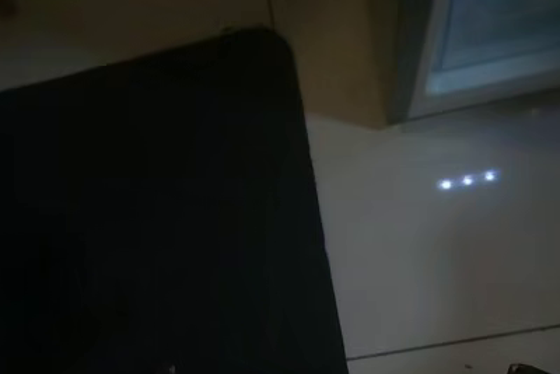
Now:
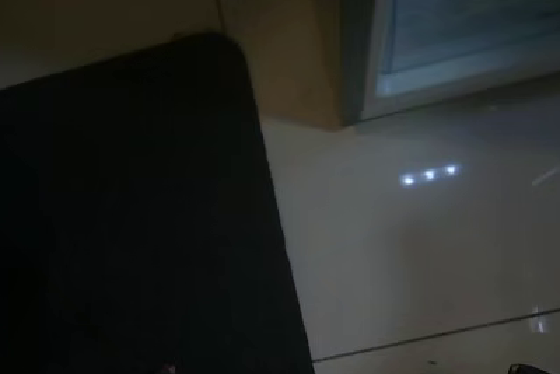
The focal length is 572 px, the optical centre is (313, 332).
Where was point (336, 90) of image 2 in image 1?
[383, 89]
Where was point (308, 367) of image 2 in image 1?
[342, 366]
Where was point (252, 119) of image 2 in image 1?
[297, 116]
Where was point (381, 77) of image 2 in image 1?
[432, 75]
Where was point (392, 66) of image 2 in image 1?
[444, 64]
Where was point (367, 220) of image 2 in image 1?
[408, 220]
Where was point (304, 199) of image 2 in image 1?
[345, 197]
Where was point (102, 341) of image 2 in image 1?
[139, 329]
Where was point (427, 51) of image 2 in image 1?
[480, 50]
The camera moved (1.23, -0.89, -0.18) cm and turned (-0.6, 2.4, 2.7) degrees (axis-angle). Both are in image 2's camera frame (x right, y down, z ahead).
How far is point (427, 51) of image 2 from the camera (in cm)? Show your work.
Same point in image 1: (480, 50)
Lens distortion: small
Corrected for the turn = (480, 50) rotated by (0.6, -2.4, -2.7) degrees = (442, 39)
Parallax in x = 442 − 427 = 15 px
Pixels from centre = 442 − 313 = 129 px
Depth = (focal length × move right − pixels from centre × move ahead) ÷ parallax = (572 × 1.23 − 129 × (-0.18)) ÷ 15 = (703.56 − (-23.22)) ÷ 15 = 726.78 ÷ 15 = 48.5 cm
